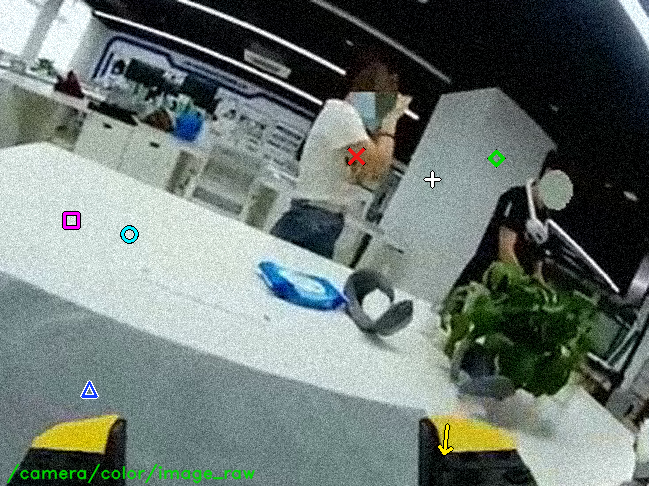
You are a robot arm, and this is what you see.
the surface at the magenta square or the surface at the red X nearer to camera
The surface at the magenta square.
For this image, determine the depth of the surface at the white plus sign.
Roughly 377.9 centimetres.
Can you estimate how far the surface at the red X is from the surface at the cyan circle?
Roughly 85.3 centimetres.
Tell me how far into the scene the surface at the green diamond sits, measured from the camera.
Roughly 333.2 centimetres.
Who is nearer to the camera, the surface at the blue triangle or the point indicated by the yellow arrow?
The point indicated by the yellow arrow.
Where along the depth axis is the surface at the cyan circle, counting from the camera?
Roughly 60.5 centimetres.
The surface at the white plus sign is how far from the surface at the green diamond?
Roughly 73.1 centimetres.
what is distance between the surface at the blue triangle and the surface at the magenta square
Roughly 39.3 centimetres.
